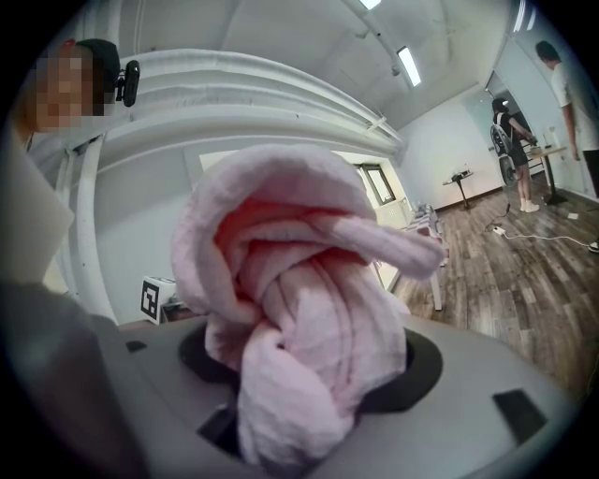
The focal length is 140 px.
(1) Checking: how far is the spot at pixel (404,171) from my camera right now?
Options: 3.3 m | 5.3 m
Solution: 3.3 m
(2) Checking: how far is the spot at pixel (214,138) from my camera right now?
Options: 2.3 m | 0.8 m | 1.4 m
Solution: 0.8 m
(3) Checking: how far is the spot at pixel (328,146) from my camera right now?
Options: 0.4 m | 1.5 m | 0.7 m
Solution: 1.5 m
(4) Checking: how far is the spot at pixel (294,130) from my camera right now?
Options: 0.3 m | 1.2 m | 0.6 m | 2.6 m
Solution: 1.2 m
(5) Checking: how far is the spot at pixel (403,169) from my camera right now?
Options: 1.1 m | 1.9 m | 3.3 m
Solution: 3.3 m
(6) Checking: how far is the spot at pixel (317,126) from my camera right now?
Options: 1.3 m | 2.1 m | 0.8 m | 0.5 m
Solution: 1.3 m
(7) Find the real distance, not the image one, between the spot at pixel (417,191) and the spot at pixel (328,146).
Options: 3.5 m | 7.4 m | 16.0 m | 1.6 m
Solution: 3.5 m
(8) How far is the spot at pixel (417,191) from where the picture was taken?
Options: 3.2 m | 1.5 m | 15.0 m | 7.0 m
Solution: 3.2 m
